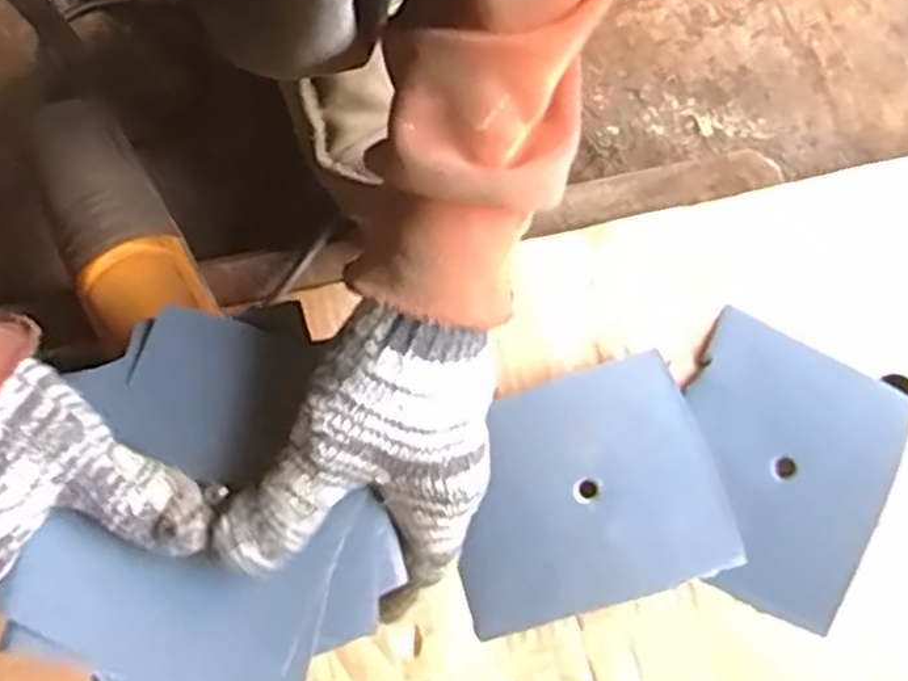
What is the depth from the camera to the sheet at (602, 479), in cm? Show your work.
Edges: (459, 575), (726, 494)
True span parallel to the image plane ≈ 14.9 cm
Span in the image = √((726 − 459)² + (575 − 494)²) = 279 px
Focal length ≈ 840 px
Distance from the camera = focal length × true span / span in the image = 840 × 14.9 / 279 = 44.9 cm
